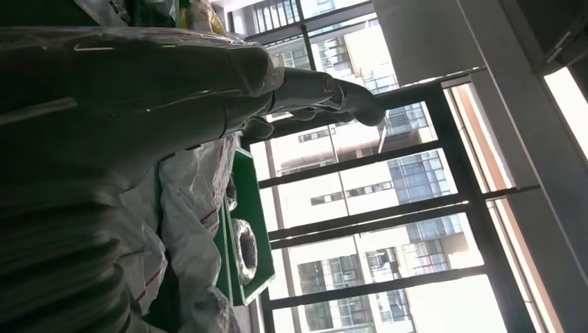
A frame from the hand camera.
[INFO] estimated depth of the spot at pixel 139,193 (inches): 15.8
